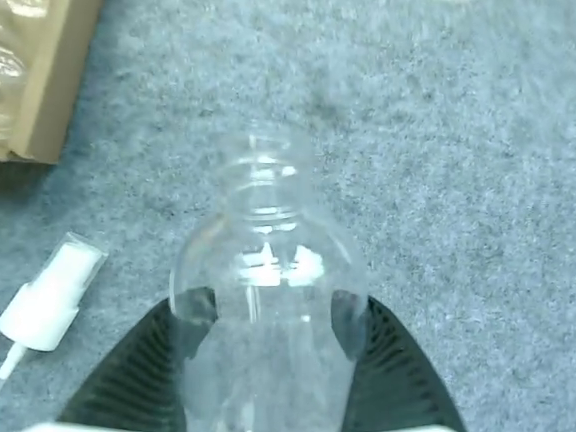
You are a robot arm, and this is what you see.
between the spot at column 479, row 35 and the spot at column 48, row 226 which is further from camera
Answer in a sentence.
Depth comparison of the spot at column 479, row 35 and the spot at column 48, row 226: the farther is the spot at column 479, row 35.
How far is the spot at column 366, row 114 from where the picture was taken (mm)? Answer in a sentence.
The depth at the spot at column 366, row 114 is 202 mm.
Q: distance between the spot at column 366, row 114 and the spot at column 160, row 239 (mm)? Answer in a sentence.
The estimated distance from the spot at column 160, row 239 to the spot at column 366, row 114 is 105 mm.
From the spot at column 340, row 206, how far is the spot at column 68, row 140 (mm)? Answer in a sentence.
The straight-line distance between the spot at column 340, row 206 and the spot at column 68, row 140 is 115 mm.
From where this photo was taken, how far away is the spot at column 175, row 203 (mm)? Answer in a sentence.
From the viewpoint of this photo, the spot at column 175, row 203 is 188 mm away.
